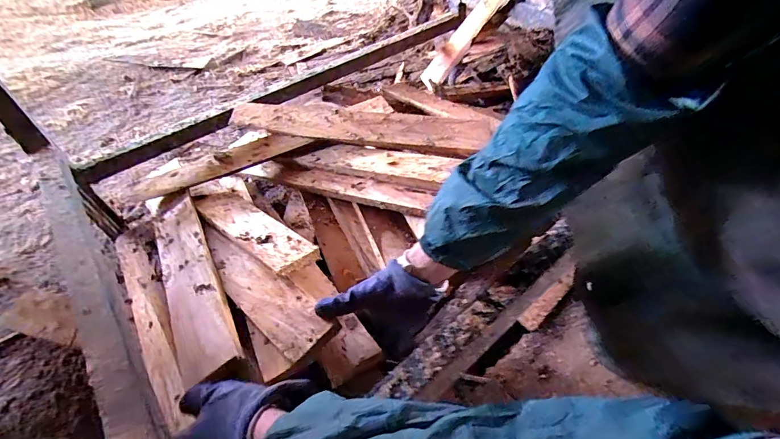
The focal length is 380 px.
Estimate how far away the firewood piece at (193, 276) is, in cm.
56.0
